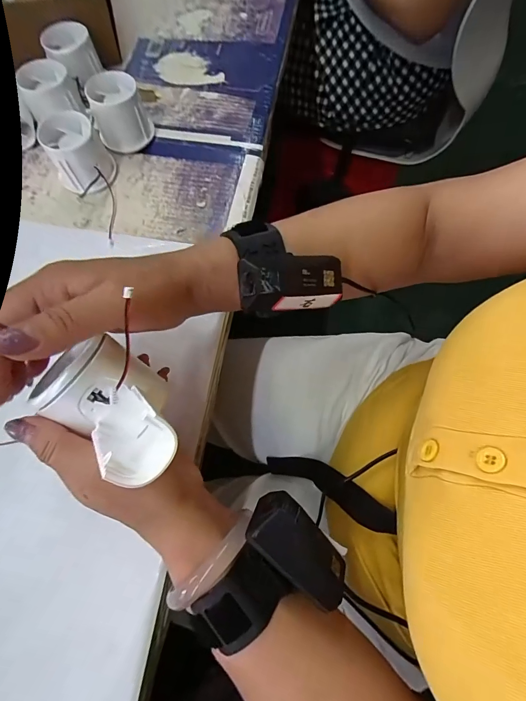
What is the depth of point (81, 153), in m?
0.317
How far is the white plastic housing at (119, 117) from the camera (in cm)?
36.4
